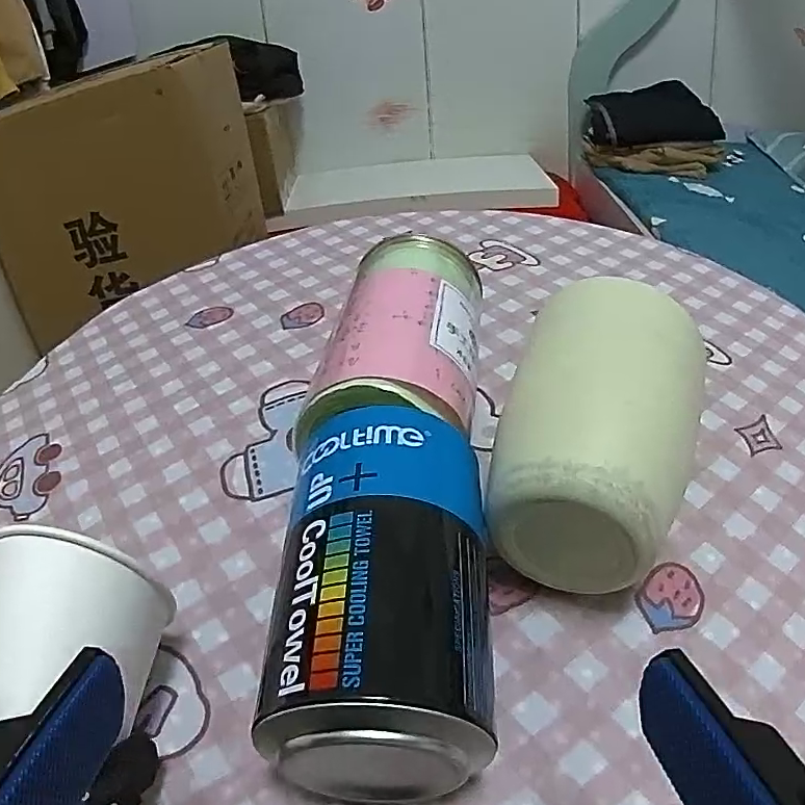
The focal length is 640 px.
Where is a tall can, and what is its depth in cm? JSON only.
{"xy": [374, 701], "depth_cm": 13.7}
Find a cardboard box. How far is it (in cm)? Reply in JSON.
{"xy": [270, 124], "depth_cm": 125.6}
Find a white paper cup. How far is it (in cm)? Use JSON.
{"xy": [56, 594], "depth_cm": 17.6}
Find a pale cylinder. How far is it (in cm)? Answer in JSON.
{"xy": [599, 424], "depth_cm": 19.0}
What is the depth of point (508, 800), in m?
0.17
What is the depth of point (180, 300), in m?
0.43
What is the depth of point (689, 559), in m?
0.23
